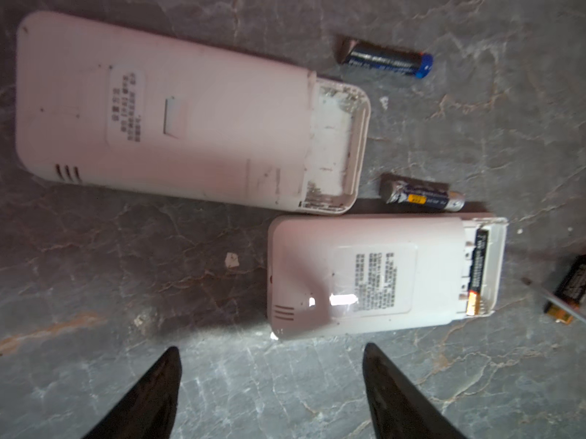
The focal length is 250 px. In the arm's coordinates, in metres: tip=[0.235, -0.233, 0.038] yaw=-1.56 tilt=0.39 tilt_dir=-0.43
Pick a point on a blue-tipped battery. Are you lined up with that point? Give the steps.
Blue-tipped battery: at (361, 53)
Going straight down, the gripper lands at: (258, 318)
Gap right in the picture ≈ 0.044 m
Gap up in the picture ≈ 0.116 m
Picture right, in the arm's axes = (cos(yaw), sin(yaw)) = (cos(-1.56), sin(-1.56)) = (0.011, -1.000)
Picture up, in the arm's axes = (-sin(yaw), cos(yaw)) = (1.000, 0.011)
Move = gap right × picture right + gap up × picture up = 0.044 × (0.011, -1.000) + 0.116 × (1.000, 0.011) = (0.116, -0.043) m
Target = tip + move = (0.235, -0.233) + (0.116, -0.043) = (0.351, -0.276) m
Length of the move = √(0.116² + (-0.043)²) = 0.124 m
Lined up (within 0.02 m)? 0.124 ≥ 0.02, so no
